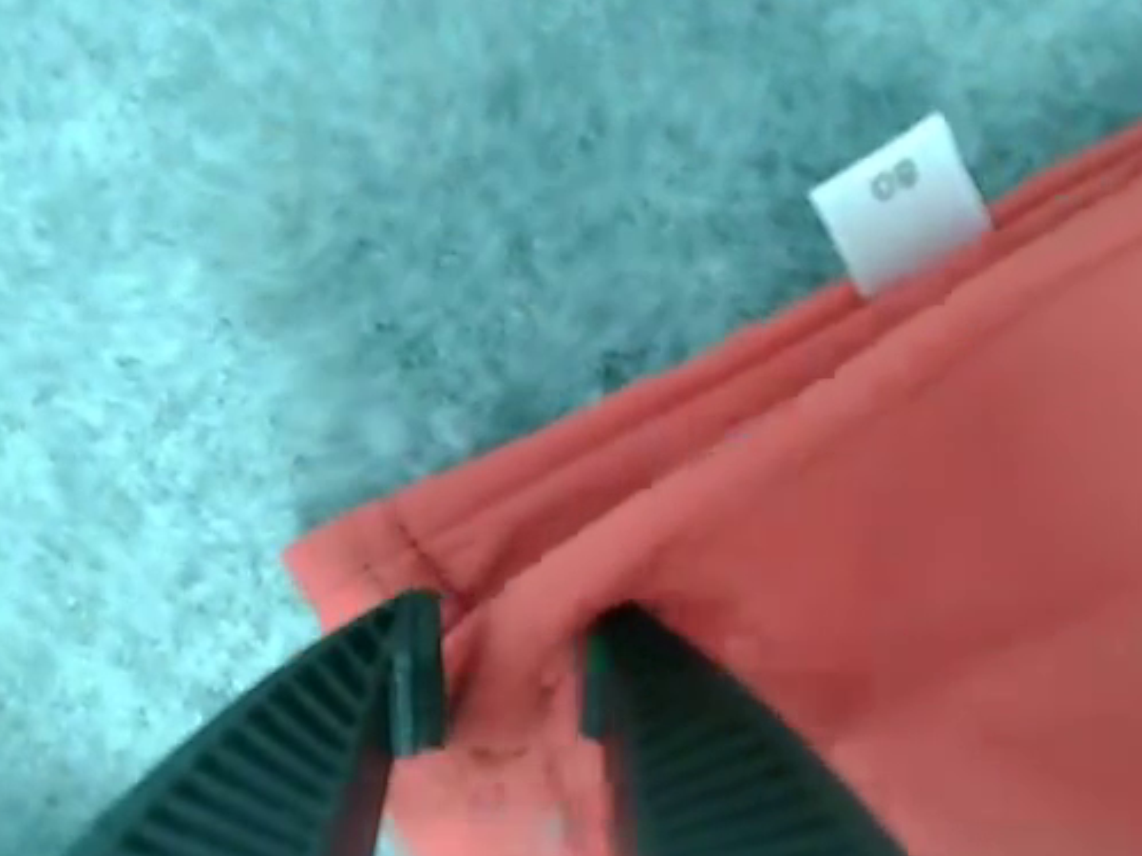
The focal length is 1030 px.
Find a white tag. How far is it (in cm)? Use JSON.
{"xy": [904, 205], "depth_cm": 11.7}
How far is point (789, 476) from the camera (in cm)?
12.0
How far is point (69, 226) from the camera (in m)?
0.131
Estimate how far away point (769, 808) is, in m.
0.092
